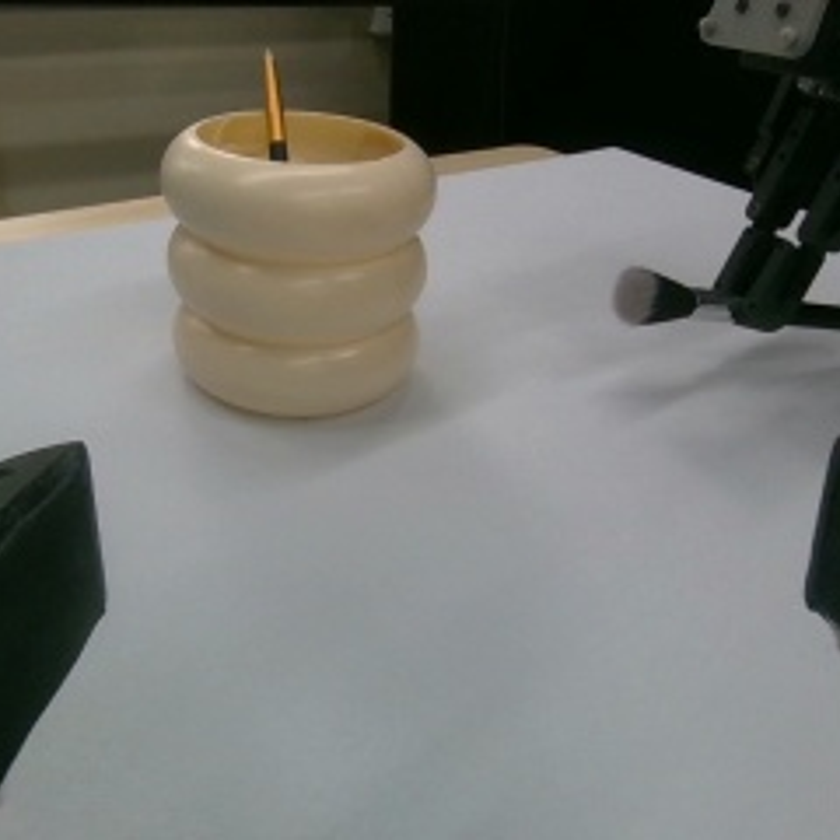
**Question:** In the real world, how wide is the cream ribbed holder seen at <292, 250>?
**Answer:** In reality, the cream ribbed holder seen at <292, 250> is 9.6 cm wide.

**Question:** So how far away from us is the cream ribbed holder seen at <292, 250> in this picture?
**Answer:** From the viewpoint of this photo, the cream ribbed holder seen at <292, 250> is 25.8 cm away.

